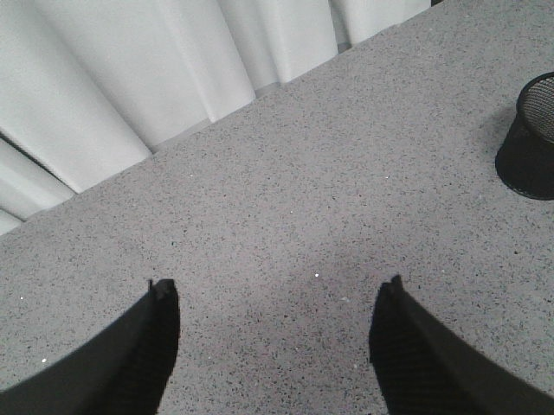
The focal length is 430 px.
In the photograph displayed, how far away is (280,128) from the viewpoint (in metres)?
0.547

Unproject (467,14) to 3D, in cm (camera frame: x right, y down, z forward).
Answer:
(26.0, -24.2, 59.2)

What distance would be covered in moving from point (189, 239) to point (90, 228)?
0.128 metres

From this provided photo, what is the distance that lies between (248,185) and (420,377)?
0.434 m

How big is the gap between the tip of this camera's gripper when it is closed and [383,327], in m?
0.029

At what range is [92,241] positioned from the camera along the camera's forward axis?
50.8 cm

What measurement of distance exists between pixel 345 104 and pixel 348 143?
0.061 metres

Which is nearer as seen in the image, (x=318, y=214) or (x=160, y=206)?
(x=318, y=214)

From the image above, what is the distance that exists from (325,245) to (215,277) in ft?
0.401

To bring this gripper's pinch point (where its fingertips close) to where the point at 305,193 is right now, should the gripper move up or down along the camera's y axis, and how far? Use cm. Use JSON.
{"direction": "up", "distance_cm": 3.0}

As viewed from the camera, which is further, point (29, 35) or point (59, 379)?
point (29, 35)

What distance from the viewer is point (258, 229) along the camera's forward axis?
0.480 meters

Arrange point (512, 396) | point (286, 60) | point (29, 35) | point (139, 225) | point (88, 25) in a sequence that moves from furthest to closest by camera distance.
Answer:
1. point (286, 60)
2. point (139, 225)
3. point (88, 25)
4. point (29, 35)
5. point (512, 396)

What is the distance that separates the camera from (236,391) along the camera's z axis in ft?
1.312

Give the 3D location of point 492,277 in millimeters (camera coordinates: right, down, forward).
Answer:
(206, 83, 413)

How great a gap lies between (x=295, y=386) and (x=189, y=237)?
0.646 ft

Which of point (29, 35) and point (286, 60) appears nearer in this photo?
point (29, 35)

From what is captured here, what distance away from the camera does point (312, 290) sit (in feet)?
1.429

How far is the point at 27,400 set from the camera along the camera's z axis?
0.062 m

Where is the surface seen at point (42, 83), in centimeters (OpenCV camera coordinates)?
(-22.5, -10.3, 41.3)

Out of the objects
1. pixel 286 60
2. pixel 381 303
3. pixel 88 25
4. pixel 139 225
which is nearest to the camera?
pixel 381 303

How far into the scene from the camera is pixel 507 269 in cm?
41.4

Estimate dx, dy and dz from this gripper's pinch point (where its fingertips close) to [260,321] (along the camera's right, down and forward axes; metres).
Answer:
(-0.017, 0.098, 0.312)

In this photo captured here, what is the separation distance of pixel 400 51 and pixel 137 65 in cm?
34.1

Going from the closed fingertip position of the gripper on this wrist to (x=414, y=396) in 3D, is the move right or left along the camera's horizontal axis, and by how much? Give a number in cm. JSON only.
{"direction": "right", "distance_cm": 2.8}

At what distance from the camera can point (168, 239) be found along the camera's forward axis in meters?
0.492

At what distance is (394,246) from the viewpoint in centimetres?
44.4
